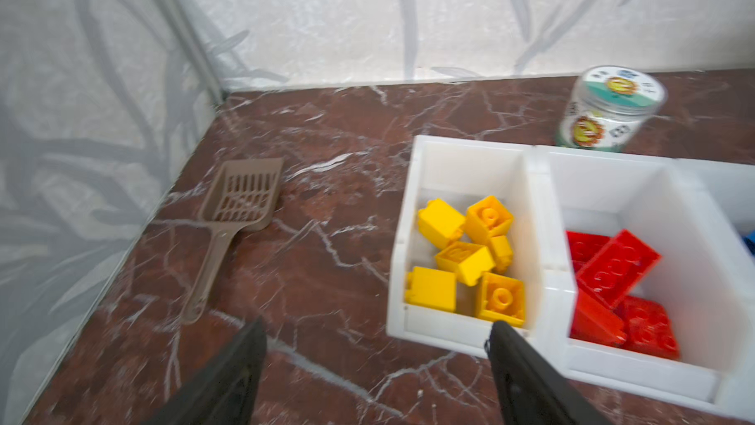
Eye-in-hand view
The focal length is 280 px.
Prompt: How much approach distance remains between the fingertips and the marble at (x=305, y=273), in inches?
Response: 6.5 in in the pointing direction.

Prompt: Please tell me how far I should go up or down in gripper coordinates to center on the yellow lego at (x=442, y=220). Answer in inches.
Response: For the arm to point straight at the yellow lego at (x=442, y=220), its up/down shift in the gripper's own frame is 3.1 in down.

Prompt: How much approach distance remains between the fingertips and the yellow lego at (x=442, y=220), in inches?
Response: 7.0 in in the pointing direction.

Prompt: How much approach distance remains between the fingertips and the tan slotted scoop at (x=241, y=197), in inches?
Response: 10.3 in in the pointing direction.

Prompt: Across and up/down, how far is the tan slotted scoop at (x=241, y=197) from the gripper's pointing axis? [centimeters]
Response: Shift 18.1 cm to the left and 10.4 cm down.

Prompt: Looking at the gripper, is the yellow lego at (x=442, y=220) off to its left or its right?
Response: I'm going with right.

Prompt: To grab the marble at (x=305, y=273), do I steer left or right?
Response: I'm going with left.

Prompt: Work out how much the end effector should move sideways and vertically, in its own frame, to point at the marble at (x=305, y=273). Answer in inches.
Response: In the gripper's own frame, pointing the fingers straight at the marble at (x=305, y=273) calls for a shift of 3.0 in to the left and 5.3 in down.

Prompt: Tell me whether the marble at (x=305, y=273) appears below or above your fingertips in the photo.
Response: In the photo, the marble at (x=305, y=273) is above the fingertips.

